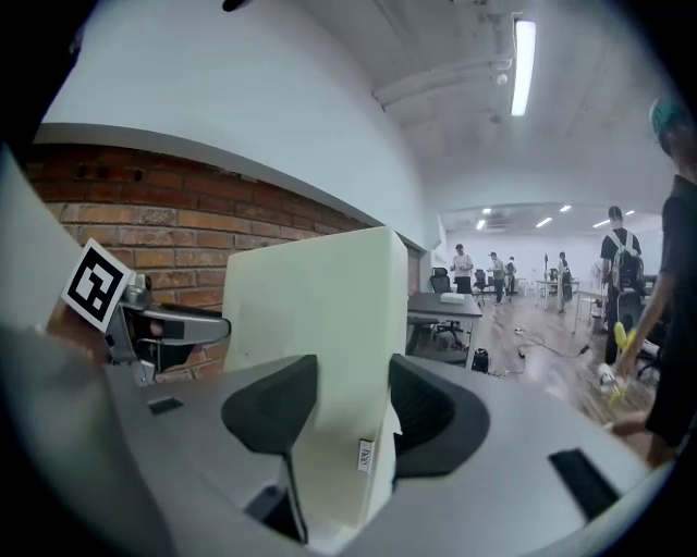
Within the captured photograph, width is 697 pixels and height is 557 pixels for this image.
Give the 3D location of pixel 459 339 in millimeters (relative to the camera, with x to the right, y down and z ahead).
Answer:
(1644, 963, 2153)

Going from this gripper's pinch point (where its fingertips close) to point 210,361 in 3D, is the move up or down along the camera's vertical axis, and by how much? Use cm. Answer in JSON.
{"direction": "down", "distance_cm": 22.1}

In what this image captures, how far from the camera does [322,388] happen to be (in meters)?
0.10

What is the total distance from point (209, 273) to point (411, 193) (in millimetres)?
2088

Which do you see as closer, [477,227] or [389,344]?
[389,344]

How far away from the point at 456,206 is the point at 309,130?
264.8 cm

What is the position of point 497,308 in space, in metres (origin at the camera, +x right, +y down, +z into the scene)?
(3.953, 0.860, 3.554)

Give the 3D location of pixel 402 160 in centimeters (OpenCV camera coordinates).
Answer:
(59.2, -132.8, 161.4)

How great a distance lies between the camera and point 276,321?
0.372 feet

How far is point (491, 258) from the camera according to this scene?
4005 mm

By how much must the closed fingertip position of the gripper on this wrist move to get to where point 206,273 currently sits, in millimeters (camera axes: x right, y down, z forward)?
(-432, -62, 304)

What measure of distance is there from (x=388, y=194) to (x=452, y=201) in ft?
6.19

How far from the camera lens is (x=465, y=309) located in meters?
1.28

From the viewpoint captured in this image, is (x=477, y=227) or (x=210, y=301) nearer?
(x=210, y=301)

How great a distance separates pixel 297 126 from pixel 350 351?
0.78 meters

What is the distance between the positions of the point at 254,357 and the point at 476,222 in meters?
5.90

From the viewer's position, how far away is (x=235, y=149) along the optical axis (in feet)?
1.11

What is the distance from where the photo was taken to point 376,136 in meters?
1.07

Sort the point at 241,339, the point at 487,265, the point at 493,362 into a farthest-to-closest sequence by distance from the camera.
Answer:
the point at 487,265 > the point at 493,362 > the point at 241,339

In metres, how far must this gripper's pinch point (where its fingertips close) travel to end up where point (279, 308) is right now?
0.05

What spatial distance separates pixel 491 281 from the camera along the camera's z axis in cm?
410.7

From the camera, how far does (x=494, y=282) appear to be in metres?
3.96

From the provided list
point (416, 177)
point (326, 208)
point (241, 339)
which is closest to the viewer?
point (241, 339)

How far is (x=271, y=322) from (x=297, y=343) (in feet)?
0.09

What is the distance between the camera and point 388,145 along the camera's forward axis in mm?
1278

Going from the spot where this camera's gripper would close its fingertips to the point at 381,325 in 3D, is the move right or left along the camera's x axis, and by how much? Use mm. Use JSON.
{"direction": "right", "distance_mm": 25}

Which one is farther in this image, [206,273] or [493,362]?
[493,362]
